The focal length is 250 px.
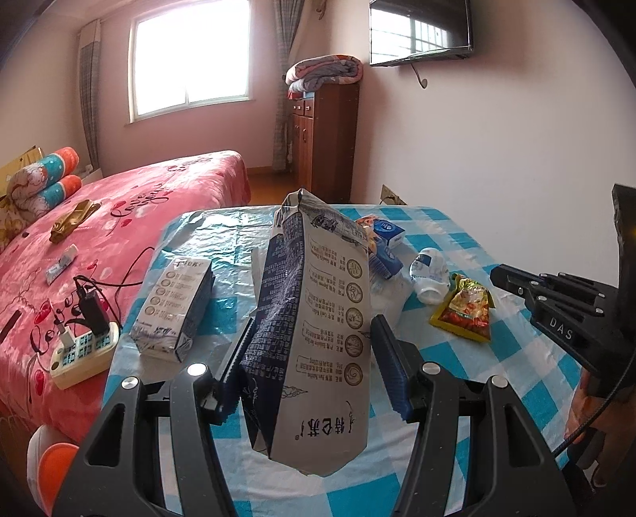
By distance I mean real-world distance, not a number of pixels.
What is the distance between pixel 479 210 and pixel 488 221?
0.171 ft

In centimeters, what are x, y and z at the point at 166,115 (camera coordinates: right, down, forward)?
(-157.8, -153.6, 191.0)

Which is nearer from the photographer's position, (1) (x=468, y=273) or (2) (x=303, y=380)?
(2) (x=303, y=380)

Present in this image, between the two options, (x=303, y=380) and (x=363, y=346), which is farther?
(x=363, y=346)

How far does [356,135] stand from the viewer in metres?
1.494

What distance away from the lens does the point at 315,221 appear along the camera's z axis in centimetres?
12.0

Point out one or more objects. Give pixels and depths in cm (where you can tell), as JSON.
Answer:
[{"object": "pink bed", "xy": [159, 207], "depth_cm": 71.0}, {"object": "checked table", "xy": [517, 358]}, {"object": "brown cabinet", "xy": [326, 139], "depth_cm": 149.0}]

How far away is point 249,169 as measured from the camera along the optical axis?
2.495 meters

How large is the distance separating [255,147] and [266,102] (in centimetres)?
51.0

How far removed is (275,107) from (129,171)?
1.574m

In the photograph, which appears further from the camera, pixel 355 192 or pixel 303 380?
pixel 355 192

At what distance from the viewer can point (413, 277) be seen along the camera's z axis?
31.4cm

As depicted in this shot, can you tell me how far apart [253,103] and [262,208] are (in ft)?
7.511

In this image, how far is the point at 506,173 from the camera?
0.506m

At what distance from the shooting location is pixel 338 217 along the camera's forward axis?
0.133 meters

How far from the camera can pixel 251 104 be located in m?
2.107

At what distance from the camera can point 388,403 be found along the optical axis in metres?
0.182

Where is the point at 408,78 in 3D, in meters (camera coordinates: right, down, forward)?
(0.427, -0.825, 0.822)
